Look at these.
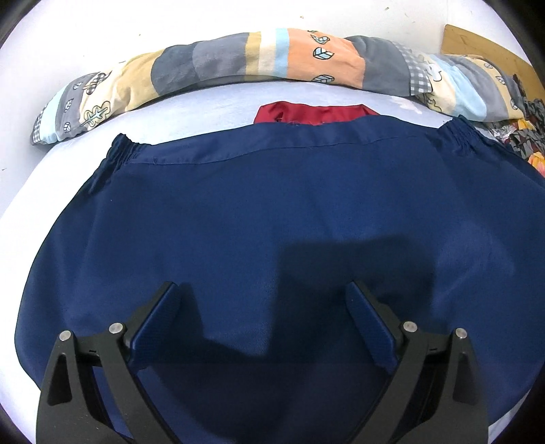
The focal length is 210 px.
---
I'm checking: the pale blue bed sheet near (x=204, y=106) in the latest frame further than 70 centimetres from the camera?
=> no
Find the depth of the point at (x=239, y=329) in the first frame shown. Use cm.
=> 9.3 centimetres
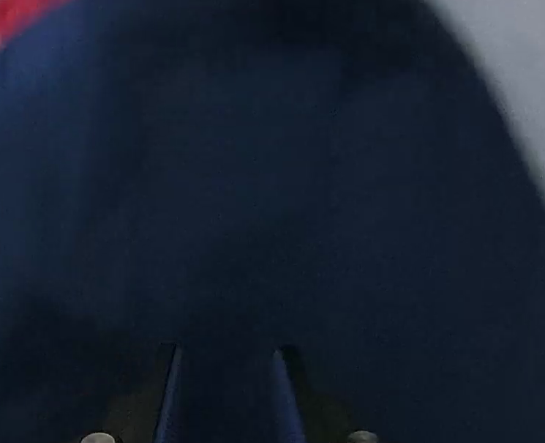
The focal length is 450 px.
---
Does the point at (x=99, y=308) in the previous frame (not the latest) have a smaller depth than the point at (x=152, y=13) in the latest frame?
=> yes
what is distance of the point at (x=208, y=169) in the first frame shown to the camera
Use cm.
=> 17.3 centimetres
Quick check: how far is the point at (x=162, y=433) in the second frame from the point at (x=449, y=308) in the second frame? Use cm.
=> 8.7 centimetres
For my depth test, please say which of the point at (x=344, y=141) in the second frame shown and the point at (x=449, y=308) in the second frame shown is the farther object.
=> the point at (x=344, y=141) in the second frame shown
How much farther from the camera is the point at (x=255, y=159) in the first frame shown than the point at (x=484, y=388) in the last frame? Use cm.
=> 5.7 centimetres
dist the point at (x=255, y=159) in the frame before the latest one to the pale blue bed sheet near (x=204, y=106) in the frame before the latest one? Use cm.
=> 24.6 centimetres
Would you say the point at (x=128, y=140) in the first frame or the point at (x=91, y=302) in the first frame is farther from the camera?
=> the point at (x=128, y=140) in the first frame
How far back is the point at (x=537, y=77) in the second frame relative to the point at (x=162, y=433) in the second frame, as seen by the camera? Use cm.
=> 6.2 centimetres
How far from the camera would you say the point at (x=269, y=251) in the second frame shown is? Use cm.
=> 13.9 centimetres
